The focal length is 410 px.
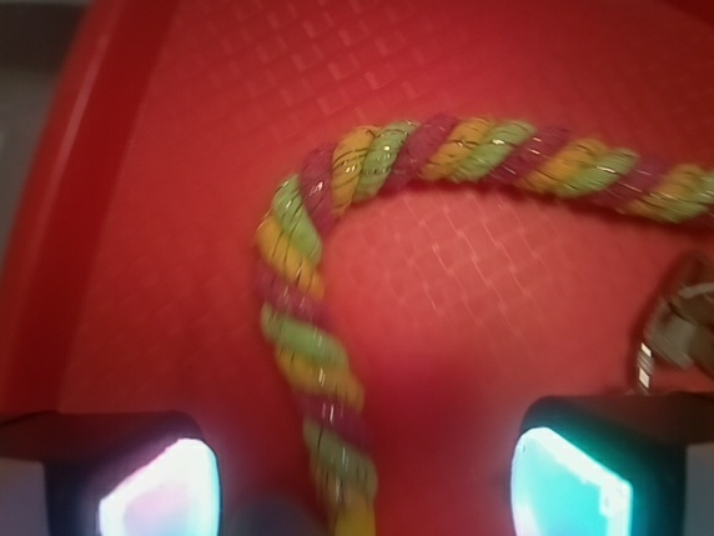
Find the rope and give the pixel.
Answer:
[312,341]

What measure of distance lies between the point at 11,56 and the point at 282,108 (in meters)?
0.10

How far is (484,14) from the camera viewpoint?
130mm

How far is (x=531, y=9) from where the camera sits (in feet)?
0.43

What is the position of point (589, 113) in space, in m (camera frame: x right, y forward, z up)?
(0.073, 0.127, 0.049)

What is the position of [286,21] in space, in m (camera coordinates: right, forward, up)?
(-0.022, 0.129, 0.078)

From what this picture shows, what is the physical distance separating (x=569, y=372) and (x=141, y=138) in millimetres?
148

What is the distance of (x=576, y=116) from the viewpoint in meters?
0.13

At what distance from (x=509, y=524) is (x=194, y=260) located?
122mm

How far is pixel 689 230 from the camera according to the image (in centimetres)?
12.2

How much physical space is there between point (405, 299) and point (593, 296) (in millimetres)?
57

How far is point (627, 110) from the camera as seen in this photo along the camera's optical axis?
128 mm

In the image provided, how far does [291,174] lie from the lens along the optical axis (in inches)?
4.46

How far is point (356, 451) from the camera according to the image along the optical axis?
0.10m

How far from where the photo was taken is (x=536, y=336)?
4.71 inches
